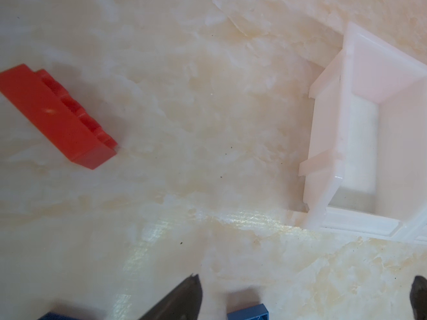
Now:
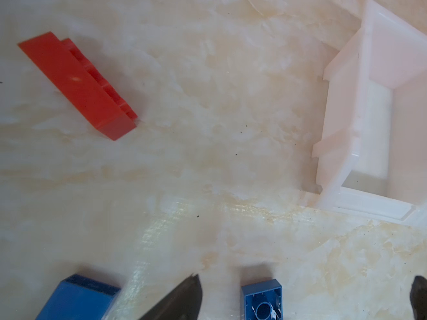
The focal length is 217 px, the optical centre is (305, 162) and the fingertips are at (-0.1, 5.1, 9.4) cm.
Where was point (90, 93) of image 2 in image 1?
[64, 124]
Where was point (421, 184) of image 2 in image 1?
[408, 199]
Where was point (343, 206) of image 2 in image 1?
[331, 226]
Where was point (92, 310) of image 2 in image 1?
out of view
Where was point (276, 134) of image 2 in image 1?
[261, 154]
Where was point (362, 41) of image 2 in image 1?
[344, 63]
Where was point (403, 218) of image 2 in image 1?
[391, 234]
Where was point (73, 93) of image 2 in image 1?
[47, 125]
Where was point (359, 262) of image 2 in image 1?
[349, 279]
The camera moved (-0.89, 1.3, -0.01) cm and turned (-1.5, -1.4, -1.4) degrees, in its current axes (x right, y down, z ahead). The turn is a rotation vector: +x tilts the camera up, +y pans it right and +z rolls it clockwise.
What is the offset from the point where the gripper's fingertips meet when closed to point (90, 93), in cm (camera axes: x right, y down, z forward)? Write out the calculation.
In image 1: (64, 124)
Lens distortion: small, but non-square pixels can throw off triangulation
Depth by eye ≈ 14.8 cm
Right of the camera ≈ -14.8 cm
Down from the camera ≈ -4.4 cm
From the fingertips = (right, down, depth) − fingertips = (-14.8, -4.4, 14.8) − (-0.1, 5.1, 9.4) = (-14.7, -9.5, 5.4) cm
Between the fingers? no
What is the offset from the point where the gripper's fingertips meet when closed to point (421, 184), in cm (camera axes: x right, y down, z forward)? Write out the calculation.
In image 1: (408, 199)
Lens distortion: small
Corrected for the turn = (408, 199) rotated by (1.5, 1.4, 1.4) degrees = (413, 196)
Shift in y = 196 − 184 = 12 px
Pixels from centre = 196 − 162 = 34 px
Depth = (focal length × move down − pixels from centre × move ahead) / shift = (217 × 1.3 − 34 × (-0.01)) / 12 = (282.1 − (-0.34)) / 12 = 282.44 / 12 = 23.5 cm
Right of the camera ≈ 12.6 cm
Down from the camera ≈ 2.2 cm
From the fingertips = (right, down, depth) − fingertips = (12.6, 2.2, 23.5) − (-0.1, 5.1, 9.4) = (12.7, -2.9, 14.1) cm
Between the fingers? no
